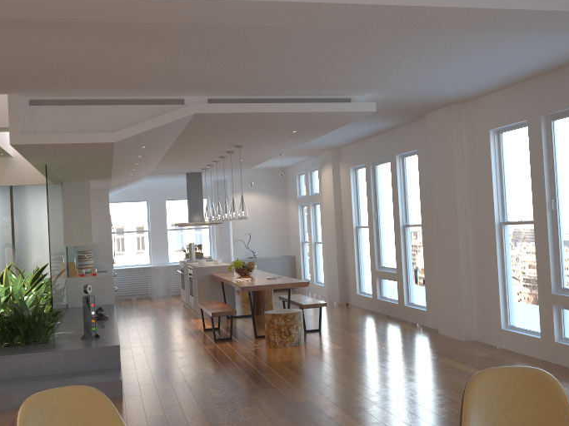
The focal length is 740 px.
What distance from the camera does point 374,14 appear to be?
166 inches

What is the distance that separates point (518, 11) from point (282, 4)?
1424 mm

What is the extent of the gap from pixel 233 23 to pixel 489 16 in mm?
1527

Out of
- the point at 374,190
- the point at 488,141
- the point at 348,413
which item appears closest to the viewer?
the point at 348,413

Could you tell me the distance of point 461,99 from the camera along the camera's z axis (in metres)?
7.98

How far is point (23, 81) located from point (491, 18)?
12.2 ft

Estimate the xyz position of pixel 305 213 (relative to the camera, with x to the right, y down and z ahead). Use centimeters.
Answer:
(45, 1, 1581)

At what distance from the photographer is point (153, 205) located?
1664 centimetres

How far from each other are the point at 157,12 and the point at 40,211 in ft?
27.9

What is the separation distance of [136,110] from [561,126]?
12.9 feet

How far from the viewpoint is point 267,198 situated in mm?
16664

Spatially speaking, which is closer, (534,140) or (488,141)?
(534,140)

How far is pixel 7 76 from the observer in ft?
19.1

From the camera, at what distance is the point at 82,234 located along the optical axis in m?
11.3

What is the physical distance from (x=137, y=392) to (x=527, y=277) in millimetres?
3937

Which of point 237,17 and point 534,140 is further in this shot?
point 534,140

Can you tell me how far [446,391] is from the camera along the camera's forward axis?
602 centimetres

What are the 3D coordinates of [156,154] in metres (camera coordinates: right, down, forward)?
(-1.71, -0.78, 9.96)

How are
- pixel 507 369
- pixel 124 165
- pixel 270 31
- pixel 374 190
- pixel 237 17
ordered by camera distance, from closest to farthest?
pixel 507 369
pixel 237 17
pixel 270 31
pixel 124 165
pixel 374 190

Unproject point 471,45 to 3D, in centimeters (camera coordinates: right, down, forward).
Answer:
(140, -126, 544)

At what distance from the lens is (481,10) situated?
4226mm

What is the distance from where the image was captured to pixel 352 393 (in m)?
6.16

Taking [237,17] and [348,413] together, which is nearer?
[237,17]
